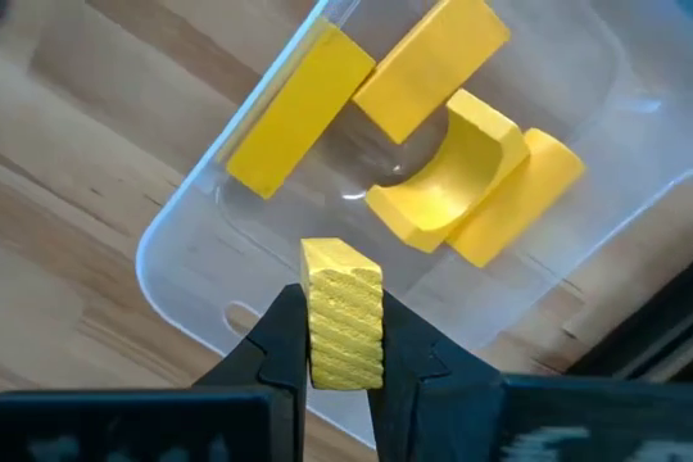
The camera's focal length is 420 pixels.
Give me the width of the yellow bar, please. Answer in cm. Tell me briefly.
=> Close to 2.5 cm.
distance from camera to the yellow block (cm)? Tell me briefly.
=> Looks like 8.2 cm.
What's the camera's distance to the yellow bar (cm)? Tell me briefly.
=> Roughly 17.3 cm.
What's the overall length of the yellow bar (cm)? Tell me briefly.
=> I make the yellow bar about 7.4 cm.
